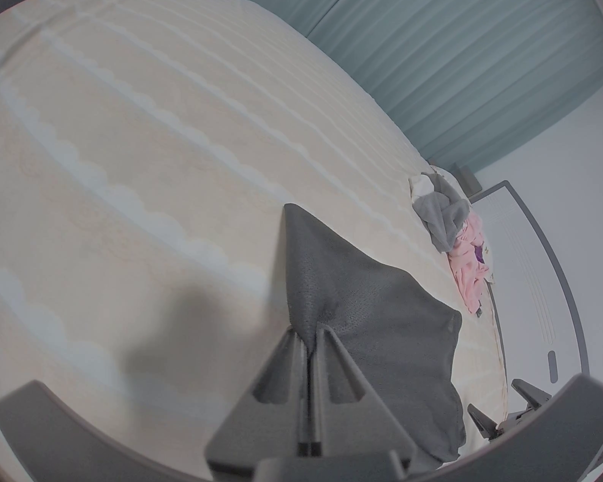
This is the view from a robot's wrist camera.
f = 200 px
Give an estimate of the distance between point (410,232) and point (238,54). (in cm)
41.7 centimeters.
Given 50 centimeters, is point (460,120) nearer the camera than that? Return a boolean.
False
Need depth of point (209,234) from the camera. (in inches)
4.5 inches.
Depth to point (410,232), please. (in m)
0.322 meters.
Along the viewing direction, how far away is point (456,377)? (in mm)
244 millimeters.
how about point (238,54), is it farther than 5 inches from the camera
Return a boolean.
True
